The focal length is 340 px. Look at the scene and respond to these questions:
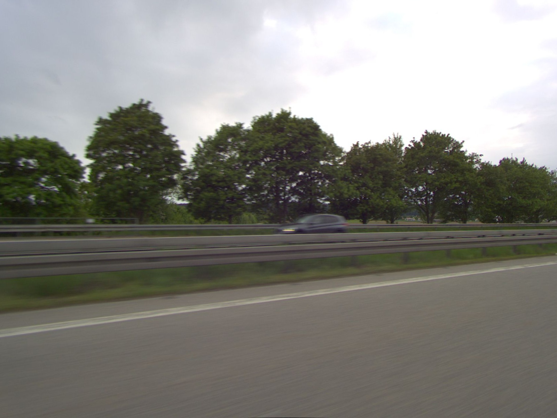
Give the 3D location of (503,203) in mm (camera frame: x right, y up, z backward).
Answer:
(32449, 756, -48386)

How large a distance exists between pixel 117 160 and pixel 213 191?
23.8ft

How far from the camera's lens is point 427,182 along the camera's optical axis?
38.8 meters

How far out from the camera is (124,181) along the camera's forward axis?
24.0m

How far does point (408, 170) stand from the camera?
40.6 meters

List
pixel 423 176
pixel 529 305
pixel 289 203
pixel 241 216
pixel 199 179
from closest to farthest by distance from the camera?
1. pixel 529 305
2. pixel 199 179
3. pixel 241 216
4. pixel 289 203
5. pixel 423 176

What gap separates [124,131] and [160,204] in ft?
18.9

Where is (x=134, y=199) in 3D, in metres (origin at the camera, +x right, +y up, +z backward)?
(-10.26, 0.65, -24.82)

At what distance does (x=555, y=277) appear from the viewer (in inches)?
328

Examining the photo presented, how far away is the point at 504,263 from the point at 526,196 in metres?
46.8

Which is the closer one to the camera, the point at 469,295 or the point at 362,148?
the point at 469,295

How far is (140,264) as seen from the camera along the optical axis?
6154 millimetres

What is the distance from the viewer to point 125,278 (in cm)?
658

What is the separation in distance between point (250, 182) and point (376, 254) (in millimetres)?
20696

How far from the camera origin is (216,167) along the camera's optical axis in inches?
1234

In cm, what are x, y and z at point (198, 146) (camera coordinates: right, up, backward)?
(-715, 542, -3104)

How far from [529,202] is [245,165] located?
42.2 m

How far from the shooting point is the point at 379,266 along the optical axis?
905 cm

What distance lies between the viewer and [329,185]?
31.9 m

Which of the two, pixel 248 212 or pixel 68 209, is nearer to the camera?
pixel 248 212

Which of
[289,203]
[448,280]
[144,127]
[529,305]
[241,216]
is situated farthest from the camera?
[289,203]

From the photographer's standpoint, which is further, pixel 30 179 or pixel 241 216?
pixel 30 179

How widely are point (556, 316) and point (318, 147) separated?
979 inches
